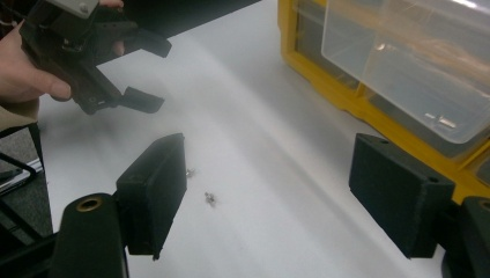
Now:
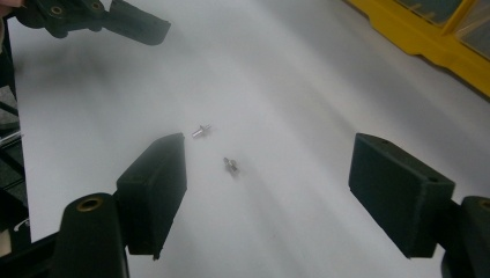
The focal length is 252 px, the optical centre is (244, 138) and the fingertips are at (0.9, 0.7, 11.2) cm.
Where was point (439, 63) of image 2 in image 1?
[358, 116]
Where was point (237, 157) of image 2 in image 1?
[215, 192]
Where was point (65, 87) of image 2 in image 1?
[81, 142]
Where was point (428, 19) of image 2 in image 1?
[347, 86]
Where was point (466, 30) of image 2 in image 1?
[369, 95]
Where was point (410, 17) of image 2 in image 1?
[336, 85]
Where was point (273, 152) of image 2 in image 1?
[241, 186]
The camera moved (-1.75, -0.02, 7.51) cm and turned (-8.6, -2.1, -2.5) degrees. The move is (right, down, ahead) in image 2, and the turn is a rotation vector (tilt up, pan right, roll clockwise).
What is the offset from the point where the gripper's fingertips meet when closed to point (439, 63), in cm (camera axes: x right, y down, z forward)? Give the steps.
In image 1: (358, 116)
Lens distortion: small
With the camera's turn undone = (358, 116) rotated by (8.6, 2.1, 2.5) degrees = (374, 82)
Parallax in x = 374 - 439 = -65 px
Pixels from centre = 374 - 244 = 130 px
Depth = (focal length * move right - pixels from centre * move ahead) / parallax = (252 * (-1.75) - 130 * 7.51) / (-65) = (-441 - 976.3) / (-65) = -1417.3 / (-65) = 21.8 cm
Right of the camera: about 17.1 cm
Down from the camera: about -6.6 cm
From the fingertips = (right, down, depth) - fingertips = (17.1, -6.6, 21.8) - (0.9, 0.7, 11.2) = (16.2, -7.3, 10.6) cm
If I closed now, would that point be between the fingertips? no
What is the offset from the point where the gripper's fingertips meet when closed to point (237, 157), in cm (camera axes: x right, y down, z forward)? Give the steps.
In image 1: (215, 192)
Lens distortion: small
With the camera's turn undone = (215, 192) rotated by (8.6, 2.1, 2.5) degrees = (223, 152)
Parallax in x = 223 - 237 = -14 px
Pixels from centre = 223 - 244 = -21 px
Depth = (focal length * move right - pixels from centre * move ahead) / parallax = (252 * (-1.75) - (-21) * 7.51) / (-14) = (-441 - (-157.71)) / (-14) = -283.29 / (-14) = 20.2 cm
Right of the camera = (x - centre x) * depth / focal length = (237 - 244) * 20.2 / 252 = -0.6 cm
Down from the camera = (y - centre y) * depth / focal length = (157 - 138) * 20.2 / 252 = 1.5 cm
From the fingertips = (right, down, depth) - fingertips = (-0.6, 1.5, 20.2) - (0.9, 0.7, 11.2) = (-1.5, 0.8, 9.0) cm
If I closed now, would that point be between the fingertips? no
